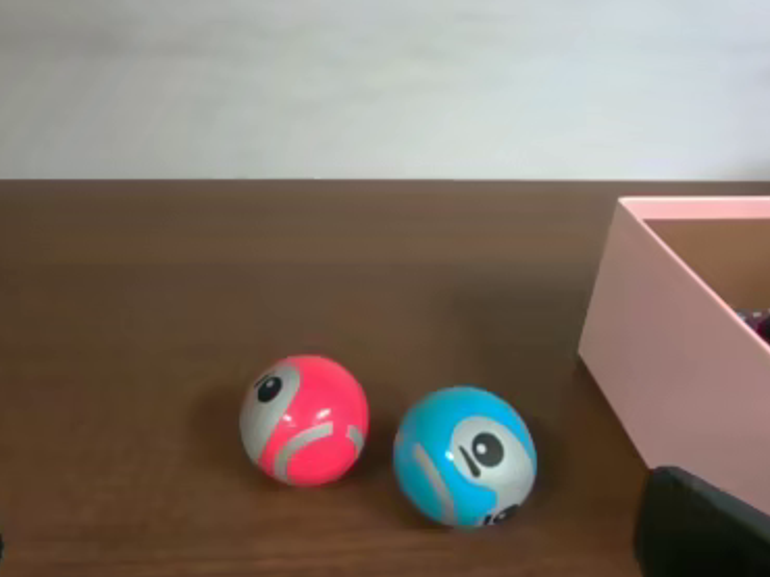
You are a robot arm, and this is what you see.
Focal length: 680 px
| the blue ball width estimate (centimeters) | 5.7 |
